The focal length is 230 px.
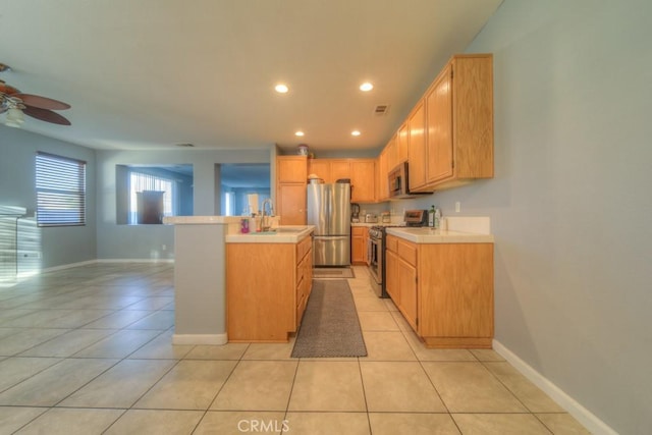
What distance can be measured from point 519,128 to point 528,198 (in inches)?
18.7

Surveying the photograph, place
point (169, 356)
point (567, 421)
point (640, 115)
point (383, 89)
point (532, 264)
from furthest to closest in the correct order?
point (383, 89) > point (169, 356) > point (532, 264) > point (567, 421) > point (640, 115)

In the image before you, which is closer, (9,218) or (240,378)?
(240,378)

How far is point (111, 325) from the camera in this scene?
229 centimetres

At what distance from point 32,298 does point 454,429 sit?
15.7 feet

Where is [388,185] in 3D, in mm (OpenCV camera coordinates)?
(1027, -518, 3850)

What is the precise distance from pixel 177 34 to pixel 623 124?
2.93m

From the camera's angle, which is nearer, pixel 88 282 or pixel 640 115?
pixel 640 115

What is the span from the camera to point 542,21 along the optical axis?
4.63 feet

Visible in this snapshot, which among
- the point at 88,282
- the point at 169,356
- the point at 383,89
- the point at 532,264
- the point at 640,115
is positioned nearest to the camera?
the point at 640,115

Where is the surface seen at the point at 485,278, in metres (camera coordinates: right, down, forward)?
(1.25, 0.48, 1.84)

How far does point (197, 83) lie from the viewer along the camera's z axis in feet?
8.84

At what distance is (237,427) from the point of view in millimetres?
1163

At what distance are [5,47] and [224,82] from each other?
1.81 m

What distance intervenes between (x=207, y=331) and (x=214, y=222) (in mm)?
907

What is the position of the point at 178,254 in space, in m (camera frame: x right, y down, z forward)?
(-1.21, 0.30, 1.93)

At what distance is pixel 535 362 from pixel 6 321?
4.61 m

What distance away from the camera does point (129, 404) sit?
1.31m

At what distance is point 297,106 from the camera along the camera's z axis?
325cm

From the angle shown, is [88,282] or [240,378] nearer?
[240,378]

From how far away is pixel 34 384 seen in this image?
4.83ft

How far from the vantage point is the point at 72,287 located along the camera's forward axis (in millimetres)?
3490

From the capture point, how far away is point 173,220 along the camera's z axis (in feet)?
6.27
